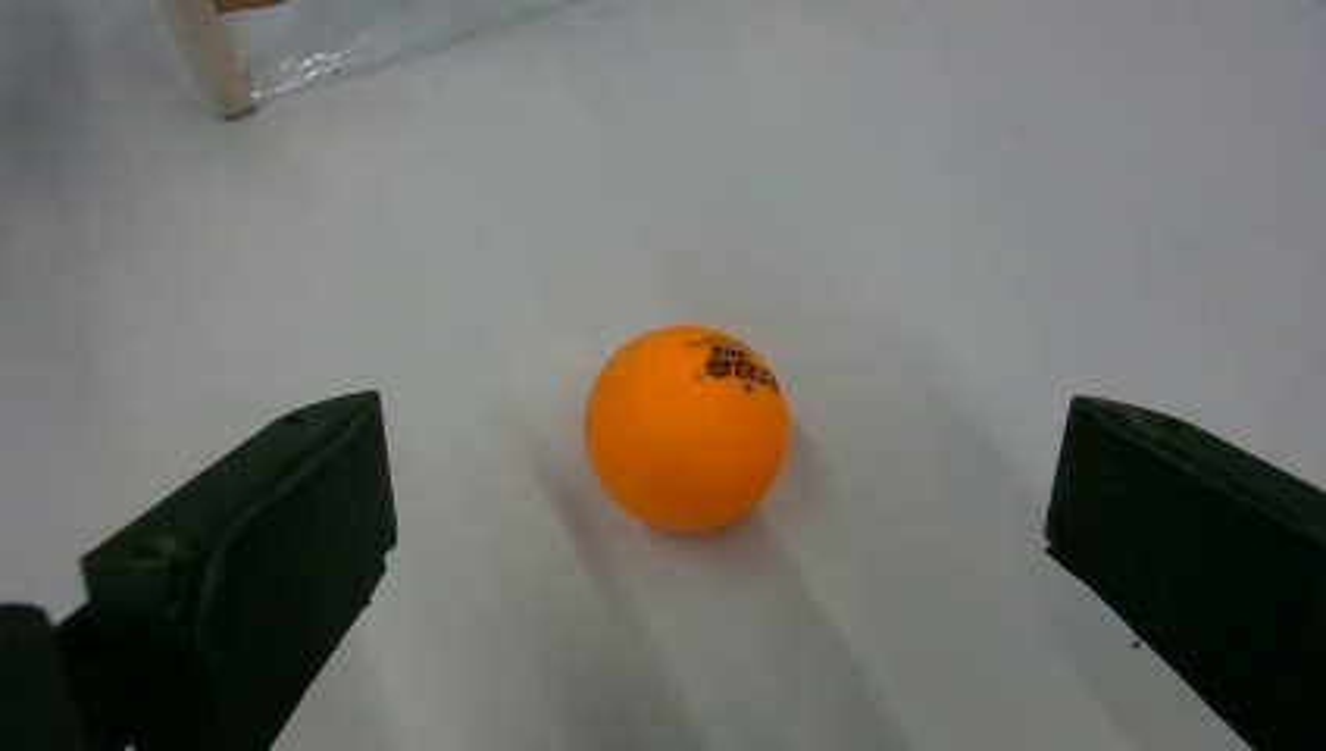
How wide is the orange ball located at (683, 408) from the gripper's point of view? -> about 1.5 inches
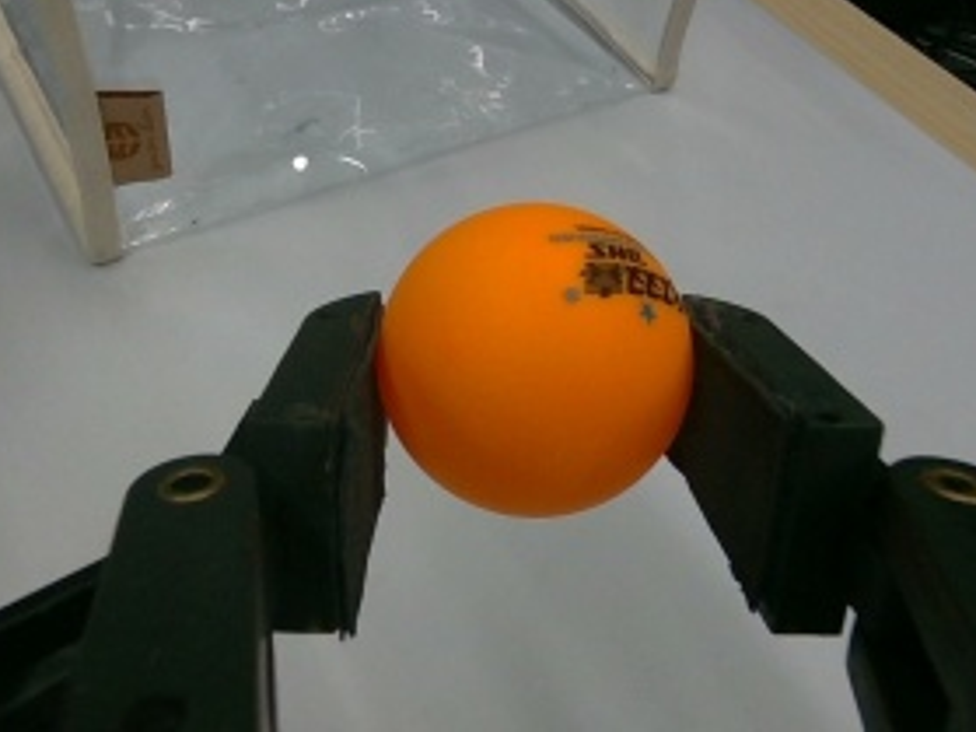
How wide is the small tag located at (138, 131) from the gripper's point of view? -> about 0.6 inches
